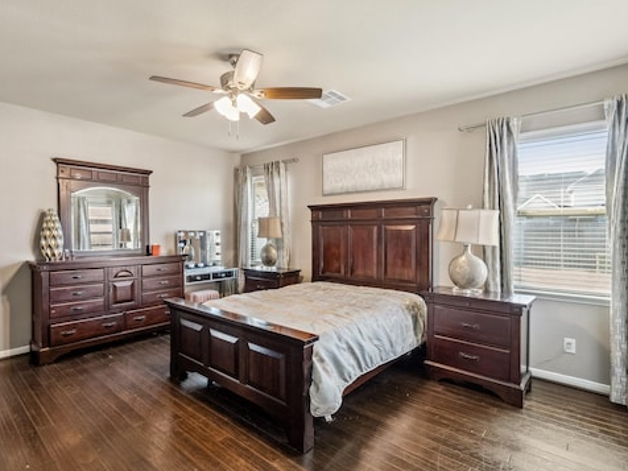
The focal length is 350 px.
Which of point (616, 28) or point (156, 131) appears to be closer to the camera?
point (616, 28)

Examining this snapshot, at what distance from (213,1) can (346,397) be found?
9.69 ft

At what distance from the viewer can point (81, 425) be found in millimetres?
2264

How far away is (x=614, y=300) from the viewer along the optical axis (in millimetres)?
2928

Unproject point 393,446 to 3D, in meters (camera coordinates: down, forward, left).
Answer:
(1.32, 2.24, -0.49)

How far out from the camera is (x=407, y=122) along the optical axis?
4.15 m

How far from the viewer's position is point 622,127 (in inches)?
116

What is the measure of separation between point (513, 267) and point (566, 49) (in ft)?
6.01

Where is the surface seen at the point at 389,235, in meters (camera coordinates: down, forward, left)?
(0.00, 4.11, -0.85)

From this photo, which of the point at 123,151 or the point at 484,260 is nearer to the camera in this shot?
the point at 484,260

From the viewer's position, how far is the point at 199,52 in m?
2.49

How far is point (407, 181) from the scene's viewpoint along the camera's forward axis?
415 cm

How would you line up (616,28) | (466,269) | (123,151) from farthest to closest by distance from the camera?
(123,151), (466,269), (616,28)

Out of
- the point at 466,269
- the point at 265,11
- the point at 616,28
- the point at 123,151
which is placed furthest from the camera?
the point at 123,151

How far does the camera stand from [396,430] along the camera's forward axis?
2423mm

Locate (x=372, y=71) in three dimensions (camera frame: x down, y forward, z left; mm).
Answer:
(-1382, 2988, -479)

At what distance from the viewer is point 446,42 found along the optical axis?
259cm

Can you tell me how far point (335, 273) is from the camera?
4531 millimetres

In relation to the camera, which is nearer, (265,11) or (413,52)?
(265,11)

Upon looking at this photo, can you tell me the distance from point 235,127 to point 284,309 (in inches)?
106

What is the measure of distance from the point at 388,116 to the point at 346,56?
1628 mm

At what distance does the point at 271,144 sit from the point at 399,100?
7.44ft

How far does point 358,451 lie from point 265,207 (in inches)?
157
